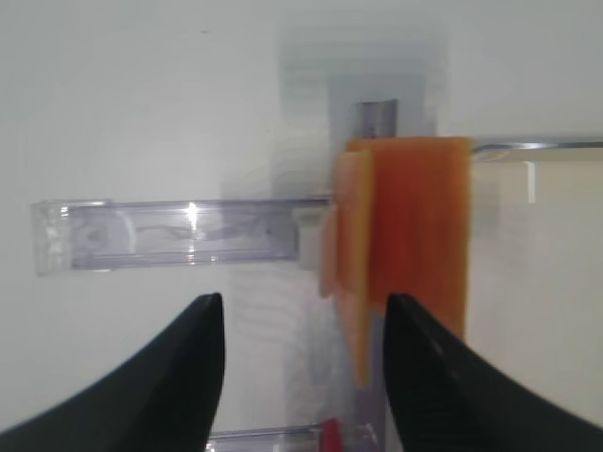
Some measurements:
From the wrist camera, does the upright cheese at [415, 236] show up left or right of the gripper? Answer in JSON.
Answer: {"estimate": "right"}
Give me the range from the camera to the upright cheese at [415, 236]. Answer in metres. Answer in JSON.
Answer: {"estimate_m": 0.194}
